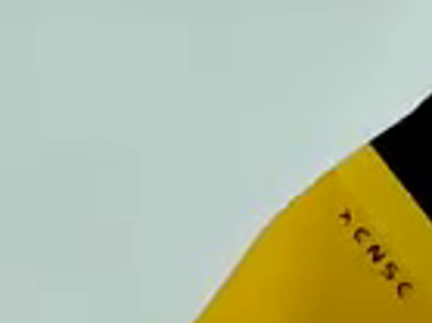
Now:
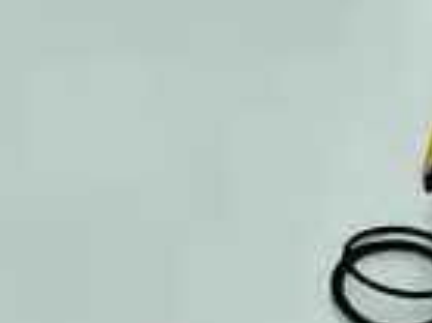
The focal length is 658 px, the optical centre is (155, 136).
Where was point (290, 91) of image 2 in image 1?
[314, 43]
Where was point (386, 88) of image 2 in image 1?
[420, 45]
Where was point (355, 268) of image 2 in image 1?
hidden
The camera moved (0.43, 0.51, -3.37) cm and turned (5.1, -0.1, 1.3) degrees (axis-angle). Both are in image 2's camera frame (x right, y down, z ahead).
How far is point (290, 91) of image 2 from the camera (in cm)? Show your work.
Match in image 1: (314, 43)
Lens distortion: too large to triangulate
Depth ~ 32.8 cm
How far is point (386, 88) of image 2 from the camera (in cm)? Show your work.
Match in image 1: (420, 45)
Lens distortion: too large to triangulate
Depth ~ 32.0 cm
